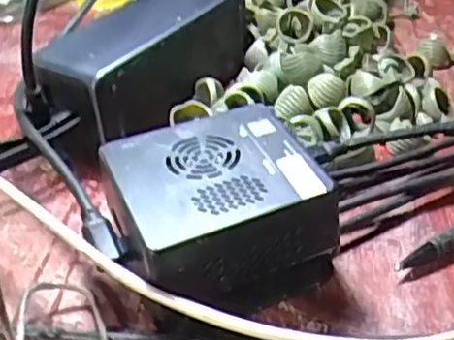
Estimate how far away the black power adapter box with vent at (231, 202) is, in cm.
28.3
